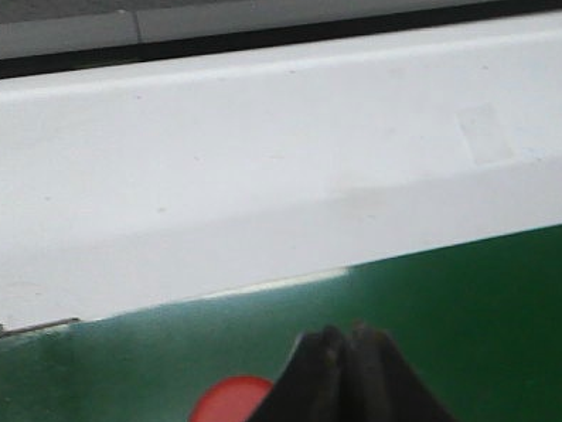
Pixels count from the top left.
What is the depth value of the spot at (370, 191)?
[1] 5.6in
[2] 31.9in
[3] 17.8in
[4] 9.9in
[3]
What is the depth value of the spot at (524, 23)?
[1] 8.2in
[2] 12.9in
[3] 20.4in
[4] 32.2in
[3]
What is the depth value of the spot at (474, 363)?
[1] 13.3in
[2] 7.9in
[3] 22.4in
[1]
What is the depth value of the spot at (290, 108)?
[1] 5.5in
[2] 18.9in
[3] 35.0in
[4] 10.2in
[2]
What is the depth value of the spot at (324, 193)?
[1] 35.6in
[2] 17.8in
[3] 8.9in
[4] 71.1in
[2]
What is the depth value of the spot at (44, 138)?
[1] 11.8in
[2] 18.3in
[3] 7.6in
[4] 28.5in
[2]
